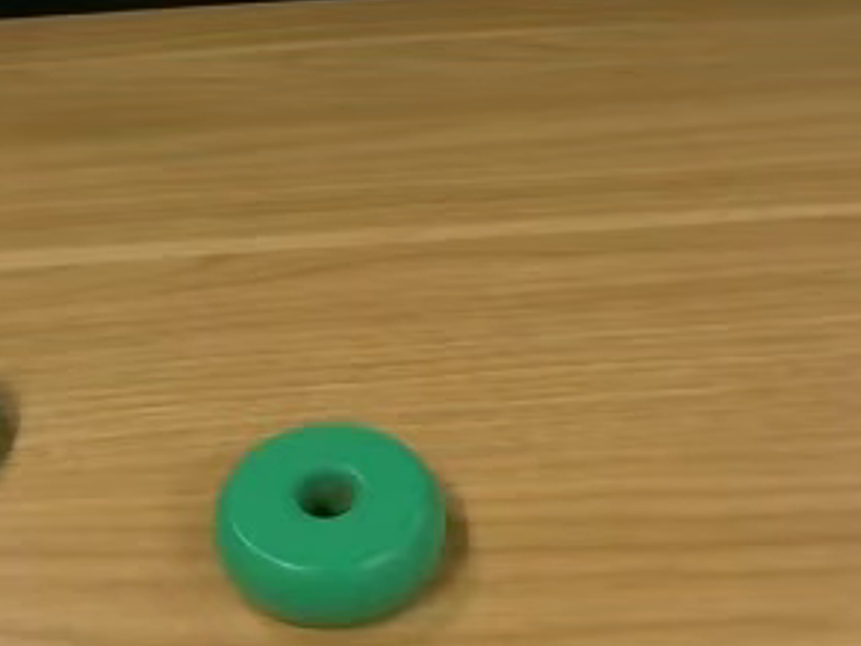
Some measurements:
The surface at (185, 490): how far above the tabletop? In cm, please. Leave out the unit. 0.0
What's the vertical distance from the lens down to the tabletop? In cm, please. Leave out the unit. 22.7
